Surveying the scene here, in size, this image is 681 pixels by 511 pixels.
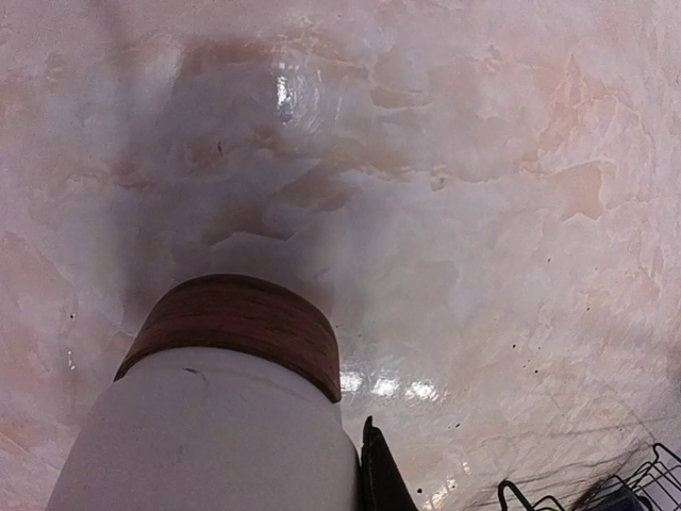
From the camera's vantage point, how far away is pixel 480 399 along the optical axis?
0.18 m

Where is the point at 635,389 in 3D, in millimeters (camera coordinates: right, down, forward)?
(264, 119, 250)

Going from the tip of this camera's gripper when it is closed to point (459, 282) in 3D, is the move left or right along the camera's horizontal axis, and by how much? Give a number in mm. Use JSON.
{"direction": "right", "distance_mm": 47}

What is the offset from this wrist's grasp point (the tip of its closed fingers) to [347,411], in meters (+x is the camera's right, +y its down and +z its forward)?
(0.001, 0.020, 0.068)

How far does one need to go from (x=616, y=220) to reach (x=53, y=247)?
0.832 feet

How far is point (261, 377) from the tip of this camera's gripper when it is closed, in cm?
3.9

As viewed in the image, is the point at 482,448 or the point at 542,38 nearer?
the point at 542,38

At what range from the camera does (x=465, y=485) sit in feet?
0.73

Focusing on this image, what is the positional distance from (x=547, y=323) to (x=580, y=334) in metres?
0.04

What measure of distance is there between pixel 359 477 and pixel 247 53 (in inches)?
4.57

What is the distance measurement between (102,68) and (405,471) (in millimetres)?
239

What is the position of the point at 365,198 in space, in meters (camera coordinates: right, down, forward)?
(0.008, -0.020, 0.126)

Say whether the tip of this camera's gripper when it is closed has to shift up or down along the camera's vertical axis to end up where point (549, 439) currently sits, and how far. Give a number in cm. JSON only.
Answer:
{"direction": "down", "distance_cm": 8.6}

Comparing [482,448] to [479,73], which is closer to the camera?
[479,73]

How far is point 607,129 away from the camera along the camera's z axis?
0.457 feet

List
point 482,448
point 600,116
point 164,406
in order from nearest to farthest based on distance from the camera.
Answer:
point 164,406
point 600,116
point 482,448

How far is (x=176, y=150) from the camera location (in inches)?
4.16

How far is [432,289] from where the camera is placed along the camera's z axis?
5.78 inches

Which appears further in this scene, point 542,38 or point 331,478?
point 542,38

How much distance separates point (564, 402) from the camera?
214 millimetres

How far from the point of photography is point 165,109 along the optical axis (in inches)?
3.93

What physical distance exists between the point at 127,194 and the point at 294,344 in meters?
0.07

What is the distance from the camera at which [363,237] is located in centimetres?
13.1

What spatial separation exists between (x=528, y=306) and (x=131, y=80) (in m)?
0.19

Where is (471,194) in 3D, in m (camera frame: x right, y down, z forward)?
(0.049, -0.023, 0.135)

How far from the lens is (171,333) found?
8.1 cm

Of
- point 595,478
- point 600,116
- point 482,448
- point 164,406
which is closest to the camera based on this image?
point 164,406
